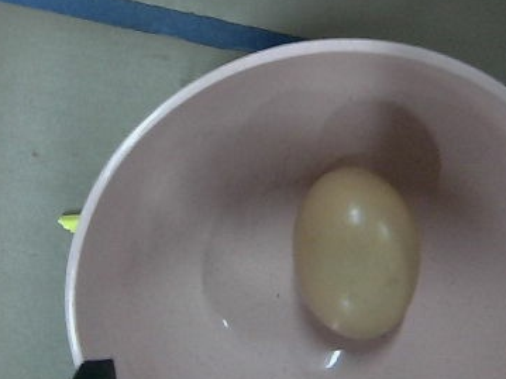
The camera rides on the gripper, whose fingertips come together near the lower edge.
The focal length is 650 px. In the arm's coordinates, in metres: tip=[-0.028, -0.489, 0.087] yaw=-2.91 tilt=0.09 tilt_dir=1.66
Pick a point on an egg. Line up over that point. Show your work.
Egg: at (355, 228)
Where the gripper would land: (299, 273)
Offset right in the picture ≈ 0.019 m
Offset up in the picture ≈ 0.018 m
Picture right, in the arm's axes = (cos(yaw), sin(yaw)) = (cos(-2.91), sin(-2.91)) = (-0.973, -0.230)
Picture up, in the arm's axes = (-sin(yaw), cos(yaw)) = (0.230, -0.973)
Move = offset right · picture right + offset up · picture up = 0.019 · (-0.973, -0.230) + 0.018 · (0.230, -0.973) = (-0.014, -0.022) m
Target = tip + move = (-0.028, -0.489) + (-0.014, -0.022) = (-0.042, -0.511) m
Distance to move = √((-0.014)² + (-0.022)²) = 0.026 m
Lined up before moving (within 0.02 m)? 0.026 ≥ 0.02, so no
